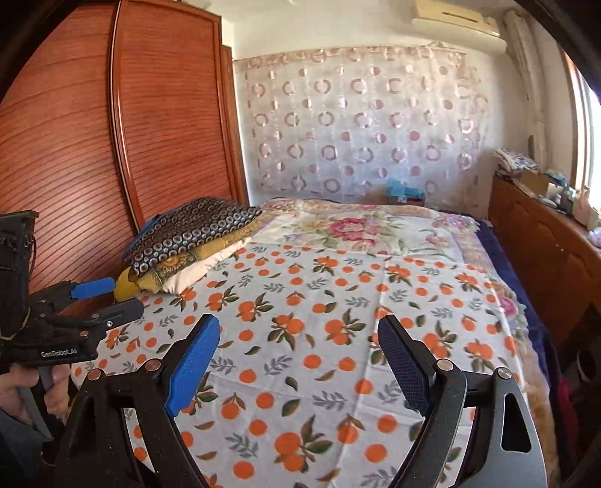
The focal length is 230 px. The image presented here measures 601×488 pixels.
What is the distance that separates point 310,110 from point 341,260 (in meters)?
1.827

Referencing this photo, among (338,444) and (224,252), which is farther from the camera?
(224,252)

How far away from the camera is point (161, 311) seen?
341 mm

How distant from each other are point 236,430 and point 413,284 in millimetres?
324

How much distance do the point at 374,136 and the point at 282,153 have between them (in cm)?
85.4

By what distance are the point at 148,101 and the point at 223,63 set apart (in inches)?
23.96

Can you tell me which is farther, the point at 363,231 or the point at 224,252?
the point at 363,231

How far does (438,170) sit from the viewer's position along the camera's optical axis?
1618 millimetres

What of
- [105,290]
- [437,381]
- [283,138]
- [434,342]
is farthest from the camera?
[283,138]

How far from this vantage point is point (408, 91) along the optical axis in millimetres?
1382

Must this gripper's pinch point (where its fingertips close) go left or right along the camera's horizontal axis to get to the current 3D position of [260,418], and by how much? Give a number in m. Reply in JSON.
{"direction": "left", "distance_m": 0.042}

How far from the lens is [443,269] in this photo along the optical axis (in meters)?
0.369

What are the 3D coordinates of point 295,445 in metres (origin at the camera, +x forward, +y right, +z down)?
(0.166, -0.005, 0.179)

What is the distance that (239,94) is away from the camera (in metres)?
1.808

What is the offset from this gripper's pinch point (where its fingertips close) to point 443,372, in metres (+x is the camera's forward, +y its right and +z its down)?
(-0.064, 0.051, 0.006)

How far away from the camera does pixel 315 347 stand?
10.65 inches

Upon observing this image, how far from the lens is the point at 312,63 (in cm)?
148.8

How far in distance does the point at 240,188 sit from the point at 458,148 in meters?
1.741

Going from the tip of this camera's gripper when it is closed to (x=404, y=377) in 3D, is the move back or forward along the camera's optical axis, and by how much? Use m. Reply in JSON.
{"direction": "back", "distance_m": 0.048}

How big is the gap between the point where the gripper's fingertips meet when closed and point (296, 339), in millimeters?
171

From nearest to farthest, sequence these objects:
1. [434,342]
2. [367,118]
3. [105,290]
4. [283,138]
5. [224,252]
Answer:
[105,290]
[434,342]
[224,252]
[367,118]
[283,138]

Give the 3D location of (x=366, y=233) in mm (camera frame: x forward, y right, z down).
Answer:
(1069, 308, -105)

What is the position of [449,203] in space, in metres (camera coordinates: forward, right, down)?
(1.696, 1.286, -0.455)

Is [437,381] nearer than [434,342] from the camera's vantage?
Yes

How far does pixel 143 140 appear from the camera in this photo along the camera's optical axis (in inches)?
27.24

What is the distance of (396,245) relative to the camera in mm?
946

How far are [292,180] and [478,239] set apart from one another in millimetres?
1682
